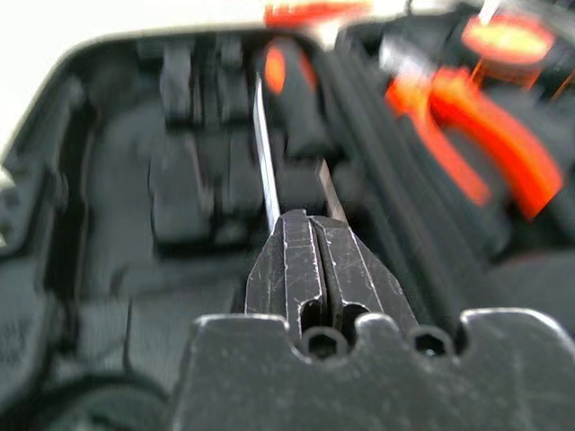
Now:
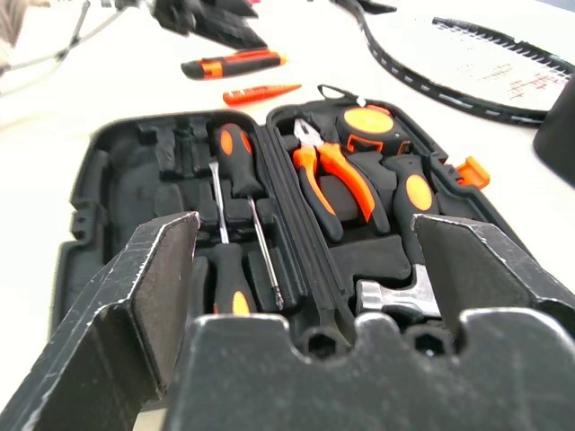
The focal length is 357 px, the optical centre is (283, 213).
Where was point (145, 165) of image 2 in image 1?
[146, 106]
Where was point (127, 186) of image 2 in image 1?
[114, 140]
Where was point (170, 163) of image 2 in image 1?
[182, 104]
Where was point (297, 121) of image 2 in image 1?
[387, 40]
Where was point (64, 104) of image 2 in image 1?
[42, 24]
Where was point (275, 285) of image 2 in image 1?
hidden
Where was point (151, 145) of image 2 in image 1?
[154, 74]
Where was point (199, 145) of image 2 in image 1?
[230, 76]
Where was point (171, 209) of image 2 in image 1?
[180, 180]
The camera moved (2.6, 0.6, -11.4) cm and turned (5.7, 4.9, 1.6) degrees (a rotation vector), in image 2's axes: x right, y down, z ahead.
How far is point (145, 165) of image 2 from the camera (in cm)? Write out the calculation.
Match in image 1: (146, 106)
Lens distortion: small
Corrected for the turn = (146, 106) rotated by (-5.7, -4.9, -1.6) degrees = (111, 145)
Shift in x = 111 - 145 = -34 px
Pixels from centre = 111 - 283 = -172 px
Depth = (focal length · move right - pixels from centre · move ahead) / shift = (357 · 2.6 - (-172) · (-11.4)) / (-34) = (928.2 - 1960.8) / (-34) = -1032.6 / (-34) = 30.4 cm
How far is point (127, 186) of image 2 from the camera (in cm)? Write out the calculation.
Match in image 1: (114, 140)
Lens distortion: small
Corrected for the turn = (114, 140) rotated by (-5.7, -4.9, -1.6) degrees = (76, 179)
Shift in x = 76 - 127 = -51 px
Pixels from centre = 76 - 283 = -207 px
Depth = (focal length · move right - pixels from centre · move ahead) / shift = (357 · 2.6 - (-207) · (-11.4)) / (-51) = (928.2 - 2359.8) / (-51) = -1431.6 / (-51) = 28.1 cm
